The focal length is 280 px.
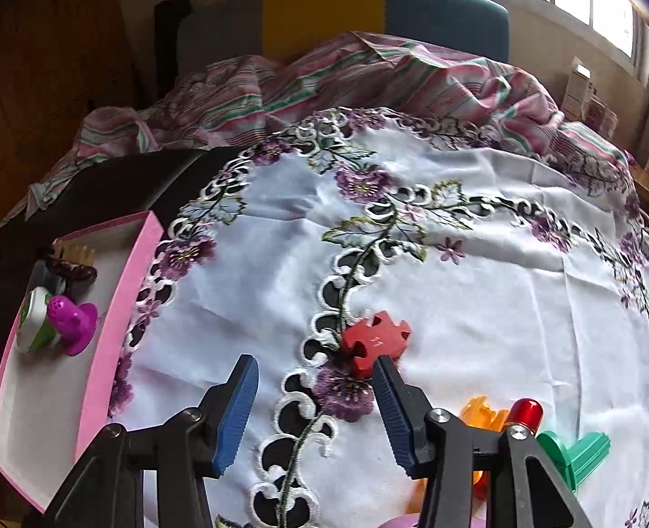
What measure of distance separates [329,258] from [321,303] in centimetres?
4.4

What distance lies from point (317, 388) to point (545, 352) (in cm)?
18.6

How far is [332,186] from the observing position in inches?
11.57

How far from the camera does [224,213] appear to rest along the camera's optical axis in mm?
278

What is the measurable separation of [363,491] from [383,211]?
0.788 ft

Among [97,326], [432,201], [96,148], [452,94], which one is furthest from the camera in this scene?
[96,148]

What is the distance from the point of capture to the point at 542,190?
0.889ft

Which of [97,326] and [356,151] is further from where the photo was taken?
[356,151]

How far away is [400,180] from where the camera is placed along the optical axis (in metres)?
0.30

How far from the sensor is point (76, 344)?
0.571 feet

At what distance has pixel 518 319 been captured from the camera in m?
0.19

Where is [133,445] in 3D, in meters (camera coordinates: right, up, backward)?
(-0.057, -0.053, -0.056)

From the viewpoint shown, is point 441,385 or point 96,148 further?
point 96,148

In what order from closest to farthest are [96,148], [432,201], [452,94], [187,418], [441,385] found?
[187,418]
[441,385]
[432,201]
[452,94]
[96,148]

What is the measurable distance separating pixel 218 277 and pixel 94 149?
23.44 inches

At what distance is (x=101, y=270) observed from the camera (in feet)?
0.76

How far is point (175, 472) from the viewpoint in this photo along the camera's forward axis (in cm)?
4.5

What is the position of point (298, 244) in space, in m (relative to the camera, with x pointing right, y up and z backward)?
(-0.022, 0.017, -0.244)

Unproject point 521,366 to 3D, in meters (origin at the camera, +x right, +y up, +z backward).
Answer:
(0.152, -0.074, -0.164)

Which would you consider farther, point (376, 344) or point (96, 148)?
point (96, 148)

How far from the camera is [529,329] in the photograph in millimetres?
183

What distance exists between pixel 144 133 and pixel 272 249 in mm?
501

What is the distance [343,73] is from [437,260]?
18.33 inches
